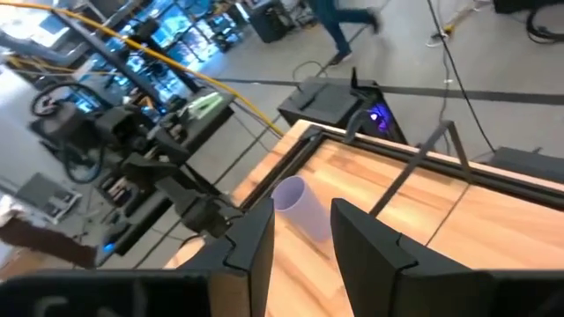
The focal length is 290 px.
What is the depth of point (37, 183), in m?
4.013
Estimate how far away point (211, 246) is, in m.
0.068
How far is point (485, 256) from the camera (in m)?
0.349
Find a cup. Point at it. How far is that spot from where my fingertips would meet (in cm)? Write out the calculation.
Where the fingertips would meet: pixel (307, 210), depth ≈ 10.9 cm
Cup: pixel (294, 189), depth ≈ 54.8 cm
Ahead = object depth − fingertip depth = 54.8 − 10.9 = 43.9 cm
Right of the fingertips ≈ 1.8 cm
Down from the fingertips ≈ 3.6 cm
Total distance = √(ahead² + right² + down²) = √(43.9² + 1.8² + 3.6²) = 44.1 cm
